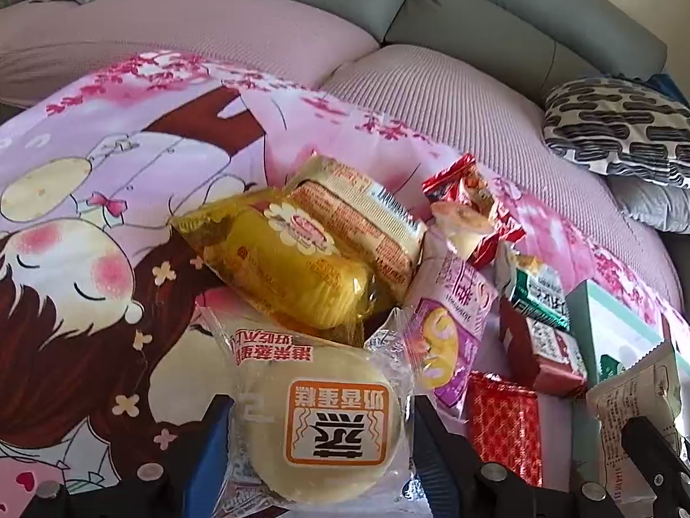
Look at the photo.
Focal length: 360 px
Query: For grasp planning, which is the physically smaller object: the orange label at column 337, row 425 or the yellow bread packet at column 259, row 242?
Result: the orange label
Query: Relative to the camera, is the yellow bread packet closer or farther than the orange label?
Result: farther
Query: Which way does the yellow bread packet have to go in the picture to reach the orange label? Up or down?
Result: down
